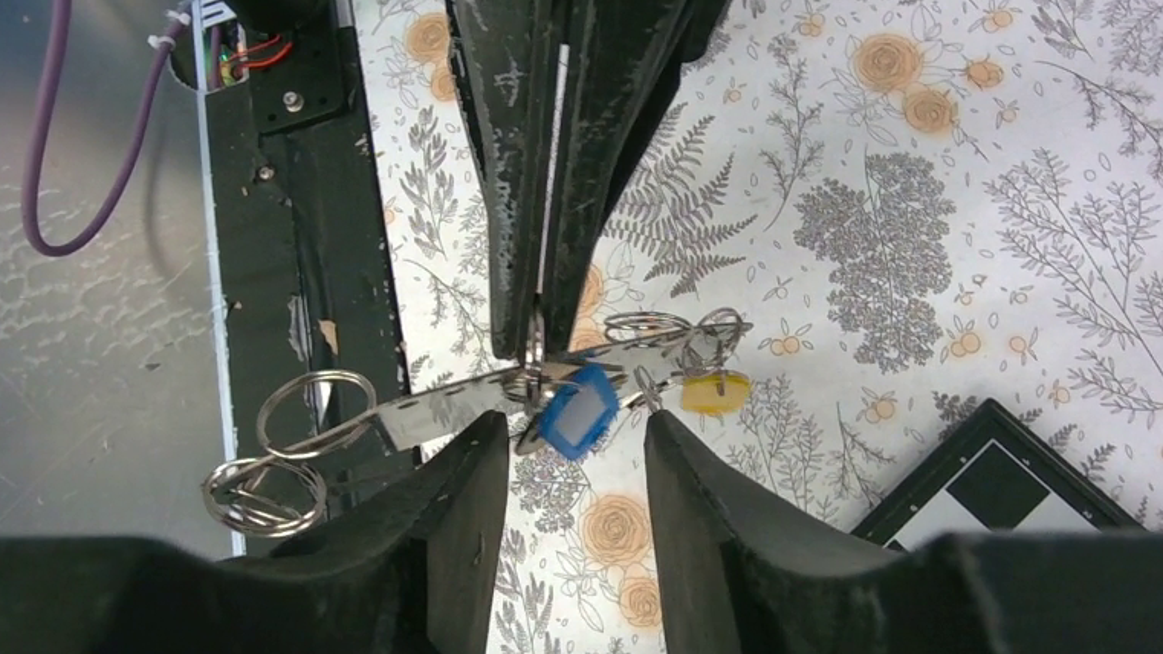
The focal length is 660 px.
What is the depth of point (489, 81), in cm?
10.6
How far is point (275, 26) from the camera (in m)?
0.47
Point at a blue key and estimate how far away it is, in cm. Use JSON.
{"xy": [575, 420], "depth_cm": 14.2}
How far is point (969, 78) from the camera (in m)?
0.39
